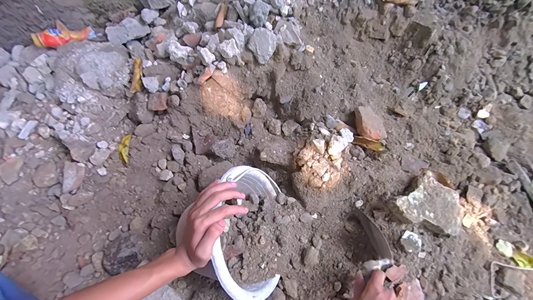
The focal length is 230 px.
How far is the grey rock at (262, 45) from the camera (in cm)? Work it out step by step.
Endpoints: (272, 32), (256, 59)
Physical span ≈ 8.2 cm
Span in the image = √((272 - 256)² + (59 - 32)²) = 31 px
Depth = focal length · physical span / span in the image = 230 · 8.2 / 31 = 60.8 cm
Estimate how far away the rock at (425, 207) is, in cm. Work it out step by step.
Endpoints: (409, 191), (459, 232)
Physical span ≈ 15.2 cm
Span in the image = √((459 - 409)² + (232 - 191)²) = 65 px
Depth = focal length · physical span / span in the image = 230 · 15.2 / 65 = 53.8 cm
